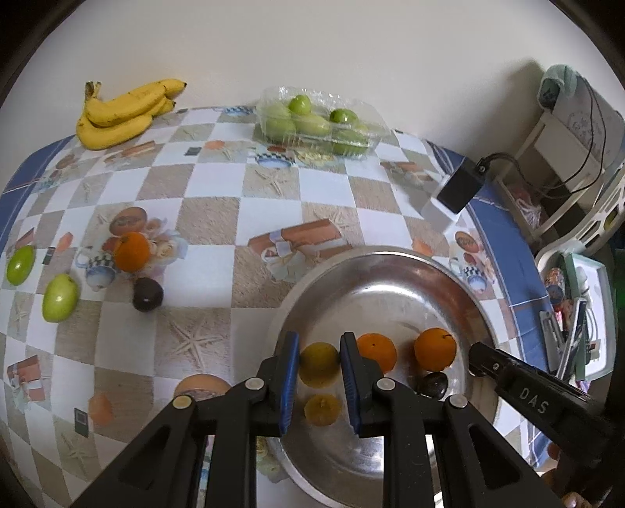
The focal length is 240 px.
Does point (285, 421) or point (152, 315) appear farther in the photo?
point (152, 315)

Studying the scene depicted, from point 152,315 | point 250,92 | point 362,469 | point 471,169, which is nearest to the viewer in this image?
point 362,469

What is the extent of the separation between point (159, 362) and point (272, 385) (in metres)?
0.139

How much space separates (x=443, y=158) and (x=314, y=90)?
0.302 metres

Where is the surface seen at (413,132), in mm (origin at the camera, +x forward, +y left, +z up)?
(431, -212, 314)

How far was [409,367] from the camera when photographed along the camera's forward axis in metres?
0.199

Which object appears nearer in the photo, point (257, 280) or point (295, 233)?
point (257, 280)

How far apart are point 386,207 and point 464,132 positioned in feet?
1.273

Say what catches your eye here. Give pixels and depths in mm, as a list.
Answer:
- yellow-green citrus fruit [318, 363]: 114 mm
- white block [445, 209]: 280 mm
- steel bowl [390, 254]: 213 mm

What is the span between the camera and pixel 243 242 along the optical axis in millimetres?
220

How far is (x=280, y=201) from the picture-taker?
0.830 ft

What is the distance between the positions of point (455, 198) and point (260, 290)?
0.861 ft

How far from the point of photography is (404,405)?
6.1cm

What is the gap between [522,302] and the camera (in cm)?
28.4

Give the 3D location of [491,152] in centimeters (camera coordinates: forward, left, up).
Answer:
(45.9, -47.6, 33.3)

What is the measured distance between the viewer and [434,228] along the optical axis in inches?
11.84

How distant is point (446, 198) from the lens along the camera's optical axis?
10.75 inches

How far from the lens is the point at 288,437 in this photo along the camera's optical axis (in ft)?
0.443
